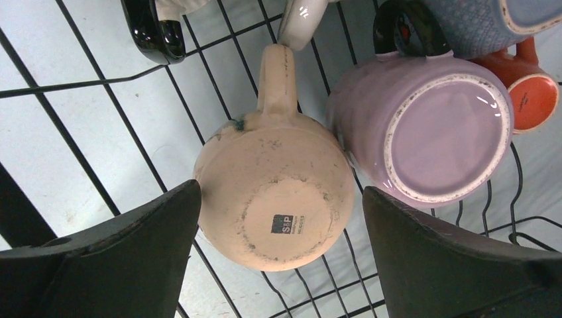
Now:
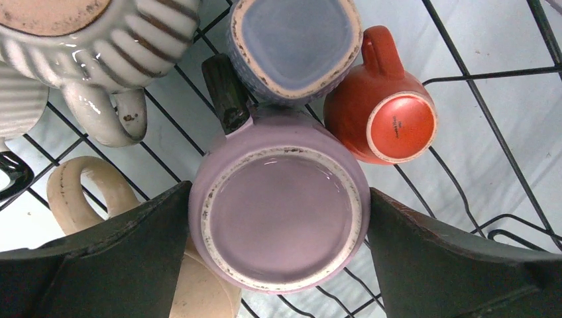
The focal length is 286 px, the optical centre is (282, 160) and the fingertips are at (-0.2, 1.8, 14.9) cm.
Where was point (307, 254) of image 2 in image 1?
[448, 176]
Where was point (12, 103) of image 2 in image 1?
out of view
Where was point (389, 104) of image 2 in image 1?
[529, 80]
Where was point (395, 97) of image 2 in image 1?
[536, 76]
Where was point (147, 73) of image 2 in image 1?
out of view
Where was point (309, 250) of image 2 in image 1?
[451, 172]
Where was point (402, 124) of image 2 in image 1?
[528, 101]
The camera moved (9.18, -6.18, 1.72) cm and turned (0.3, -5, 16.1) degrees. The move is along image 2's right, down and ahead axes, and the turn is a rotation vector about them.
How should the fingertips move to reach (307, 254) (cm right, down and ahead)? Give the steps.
Match in image 1: (448, 176)
Lens distortion: small
Corrected for the turn = (448, 176) rotated by (-0.3, 5, -16.1) degrees = (481, 125)
Parallax in x = 481 − 307 = 174 px
Pixels from centre = 481 − 282 = 199 px
Depth = (focal length × move right − pixels from centre × move ahead) ÷ parallax = (286 × 9.18 − 199 × 1.72) ÷ 174 = (2625.48 − 342.28) ÷ 174 = 2283.2 ÷ 174 = 13.1 cm
Right of the camera = (x − centre x) × depth ÷ focal length = (307 − 282) × 13.1 ÷ 286 = 1.1 cm
Down from the camera = (y − centre y) × depth ÷ focal length = (254 − 160) × 13.1 ÷ 286 = 4.3 cm
From the fingertips = (right, down, depth) − fingertips = (1.1, 4.3, 13.1) − (-0.2, 1.8, 14.9) = (1.3, 2.5, -1.8) cm
Between the fingers? maybe
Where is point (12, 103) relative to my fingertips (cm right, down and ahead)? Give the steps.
Match in image 1: out of view, so can't triangulate
Depth ≈ 15.3 cm
Right of the camera ≈ -14.6 cm
Down from the camera ≈ -3.1 cm
From the fingertips = (right, down, depth) − fingertips = (-14.6, -3.1, 15.3) − (-0.2, 1.8, 14.9) = (-14.4, -4.9, 0.4) cm
Between the fingers? no
